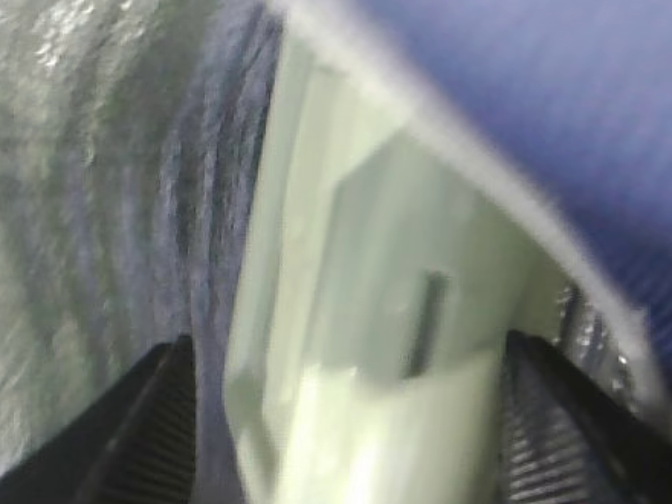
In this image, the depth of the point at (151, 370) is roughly 10cm.
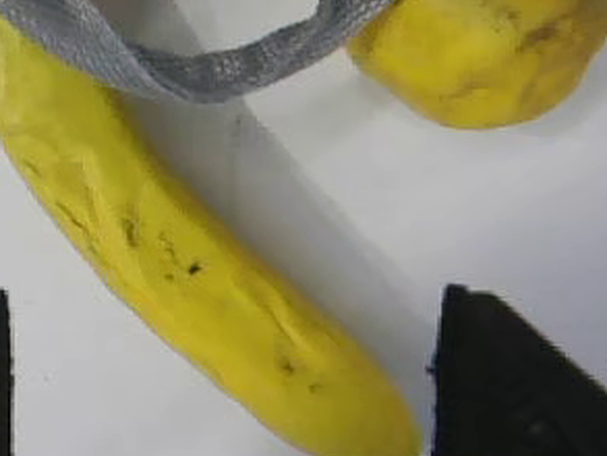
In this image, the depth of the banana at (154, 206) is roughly 23cm.
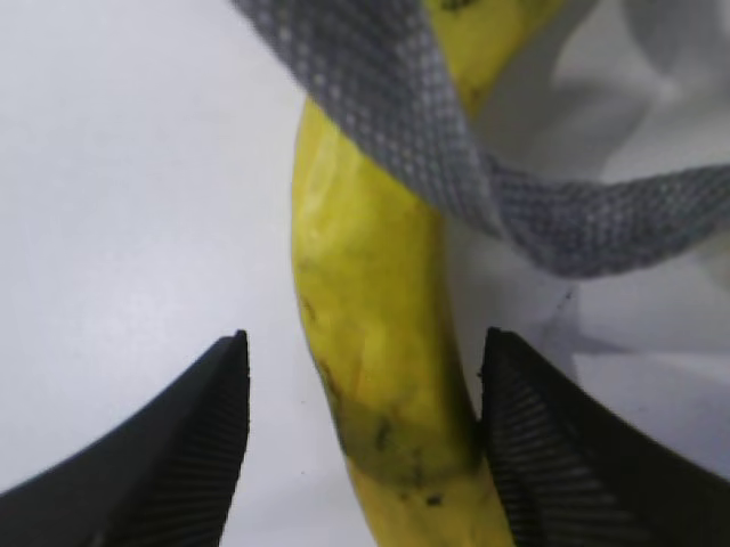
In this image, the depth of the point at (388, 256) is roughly 10cm.
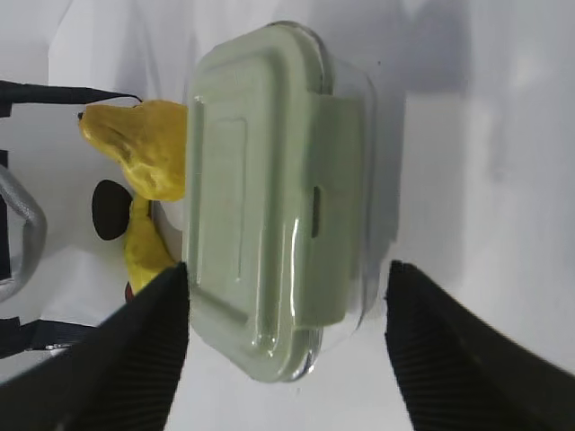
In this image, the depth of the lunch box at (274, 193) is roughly 16cm.
